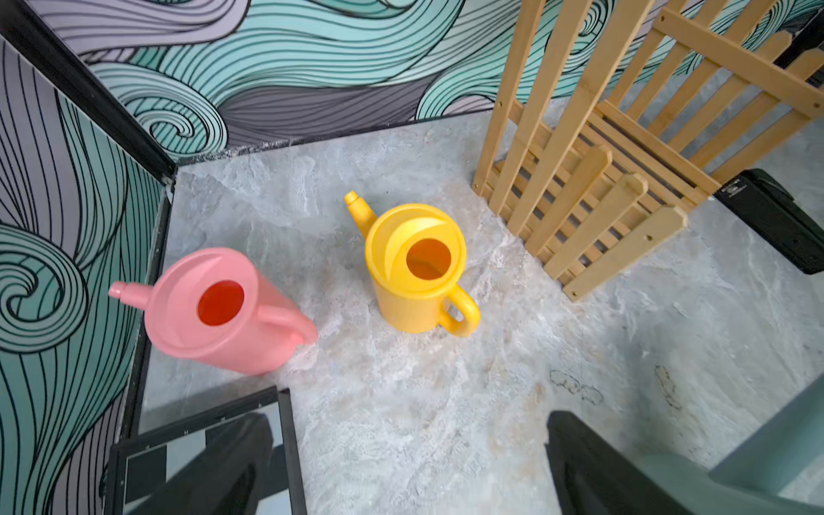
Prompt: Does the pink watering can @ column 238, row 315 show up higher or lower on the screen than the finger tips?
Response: higher

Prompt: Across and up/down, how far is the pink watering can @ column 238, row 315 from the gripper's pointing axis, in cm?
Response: left 14.1 cm; down 5.9 cm

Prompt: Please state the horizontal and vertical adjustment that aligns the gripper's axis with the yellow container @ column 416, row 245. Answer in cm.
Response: right 0.9 cm; down 2.3 cm

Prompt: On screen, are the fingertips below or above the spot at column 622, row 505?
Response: above

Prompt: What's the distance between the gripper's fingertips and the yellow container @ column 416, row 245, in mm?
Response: about 189 mm

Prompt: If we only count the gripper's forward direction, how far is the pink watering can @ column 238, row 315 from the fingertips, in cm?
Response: about 13.4 cm

